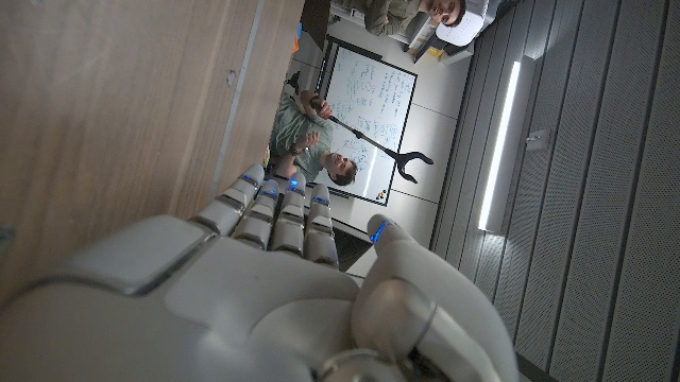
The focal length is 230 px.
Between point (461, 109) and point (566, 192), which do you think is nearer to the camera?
point (566, 192)

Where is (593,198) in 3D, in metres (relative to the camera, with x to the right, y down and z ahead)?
(1.345, 0.010, 1.229)

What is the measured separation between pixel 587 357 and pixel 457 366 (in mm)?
1683

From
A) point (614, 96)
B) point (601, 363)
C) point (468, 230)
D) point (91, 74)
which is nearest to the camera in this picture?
point (91, 74)

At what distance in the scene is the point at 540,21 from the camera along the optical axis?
5.937ft

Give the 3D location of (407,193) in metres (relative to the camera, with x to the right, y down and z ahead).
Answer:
(0.732, -0.030, 2.390)

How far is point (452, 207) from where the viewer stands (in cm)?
225.5

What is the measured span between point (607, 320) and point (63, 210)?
1.74m

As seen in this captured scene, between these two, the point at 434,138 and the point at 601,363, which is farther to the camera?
the point at 434,138

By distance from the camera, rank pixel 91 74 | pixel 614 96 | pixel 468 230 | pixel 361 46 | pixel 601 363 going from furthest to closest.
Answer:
pixel 361 46, pixel 468 230, pixel 614 96, pixel 601 363, pixel 91 74

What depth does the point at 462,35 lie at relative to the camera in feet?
5.96

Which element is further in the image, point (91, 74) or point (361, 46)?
point (361, 46)

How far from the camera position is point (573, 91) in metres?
1.46

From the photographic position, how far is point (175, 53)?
16.0 cm

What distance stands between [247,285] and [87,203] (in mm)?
125

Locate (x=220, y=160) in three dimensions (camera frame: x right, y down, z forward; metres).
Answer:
(-0.142, -0.041, 0.291)

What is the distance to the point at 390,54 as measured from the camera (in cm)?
243.0

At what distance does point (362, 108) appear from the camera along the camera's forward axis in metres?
2.20

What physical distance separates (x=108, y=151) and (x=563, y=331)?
1.80 meters

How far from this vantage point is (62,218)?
11.2 centimetres

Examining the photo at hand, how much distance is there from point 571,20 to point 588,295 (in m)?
1.64

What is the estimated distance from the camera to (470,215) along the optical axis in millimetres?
2008

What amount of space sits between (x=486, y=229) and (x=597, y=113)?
845 millimetres
